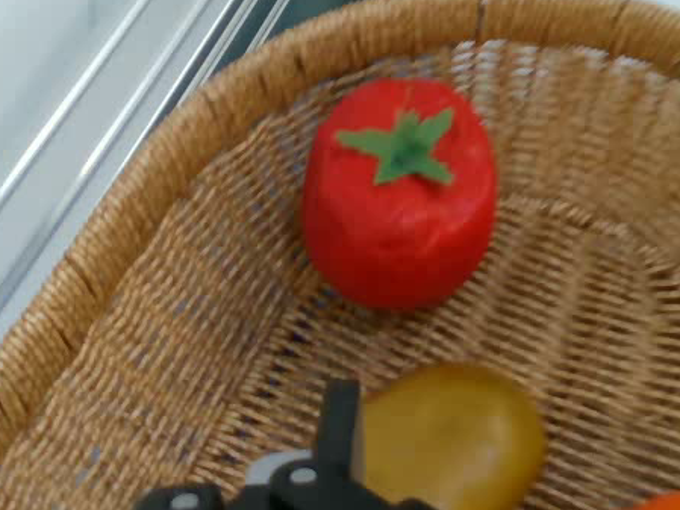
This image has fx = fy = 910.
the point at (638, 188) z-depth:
34 centimetres
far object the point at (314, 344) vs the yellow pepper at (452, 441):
The point at (314, 344)
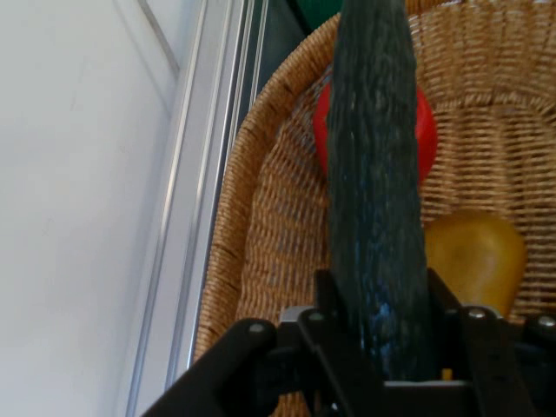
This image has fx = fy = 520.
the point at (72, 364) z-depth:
37 centimetres
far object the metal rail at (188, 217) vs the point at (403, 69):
The metal rail at (188, 217)
